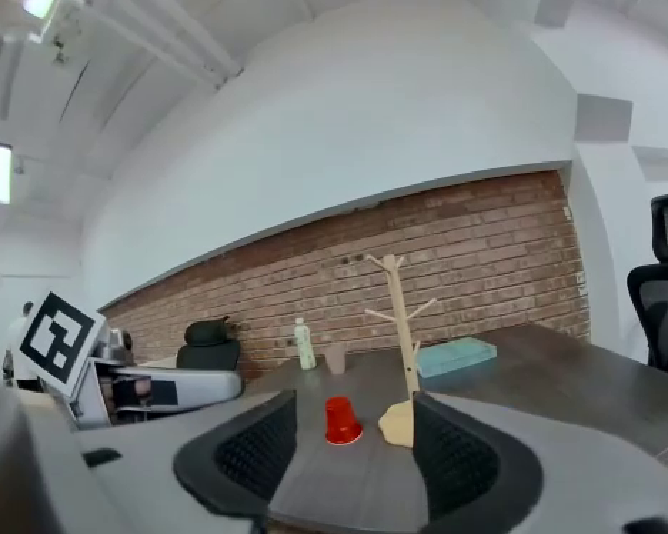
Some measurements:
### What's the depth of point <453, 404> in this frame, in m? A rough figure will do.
0.07 meters

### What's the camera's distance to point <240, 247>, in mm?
1282 millimeters

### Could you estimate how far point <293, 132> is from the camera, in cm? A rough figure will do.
104 centimeters

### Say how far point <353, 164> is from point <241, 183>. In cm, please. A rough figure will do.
63 centimeters

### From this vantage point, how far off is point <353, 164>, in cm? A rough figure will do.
92 centimeters

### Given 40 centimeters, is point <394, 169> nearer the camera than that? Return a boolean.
False

